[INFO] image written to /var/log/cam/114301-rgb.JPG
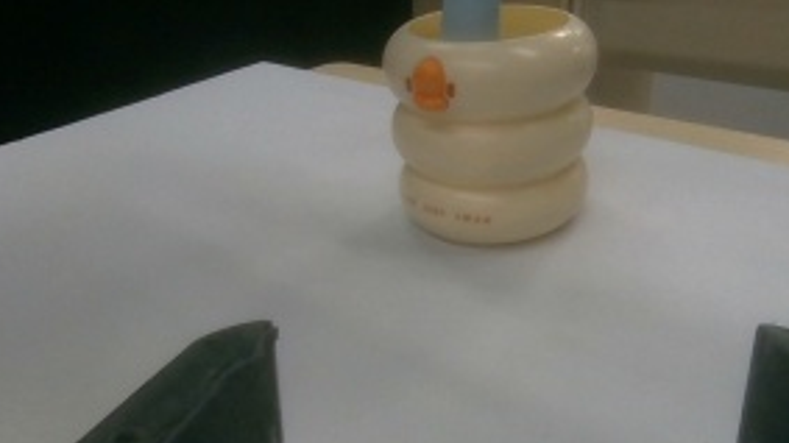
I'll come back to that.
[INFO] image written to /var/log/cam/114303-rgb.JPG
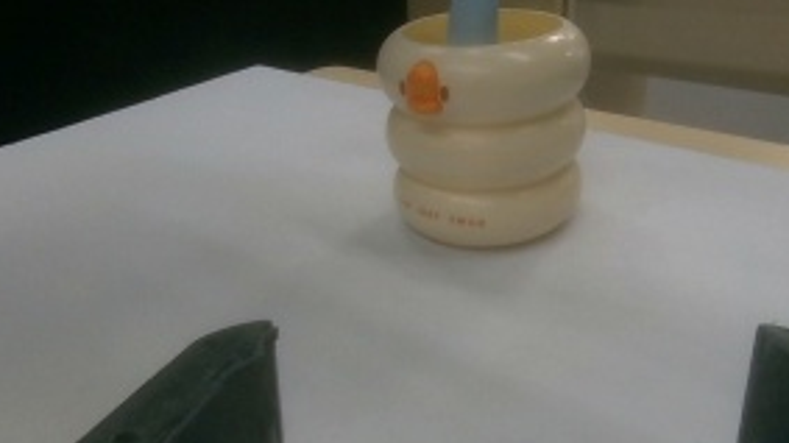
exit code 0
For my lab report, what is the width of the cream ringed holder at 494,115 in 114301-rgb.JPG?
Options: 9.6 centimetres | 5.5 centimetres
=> 9.6 centimetres
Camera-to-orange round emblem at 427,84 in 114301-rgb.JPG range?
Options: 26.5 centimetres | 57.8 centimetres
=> 26.5 centimetres
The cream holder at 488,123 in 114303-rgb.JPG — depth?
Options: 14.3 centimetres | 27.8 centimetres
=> 27.8 centimetres
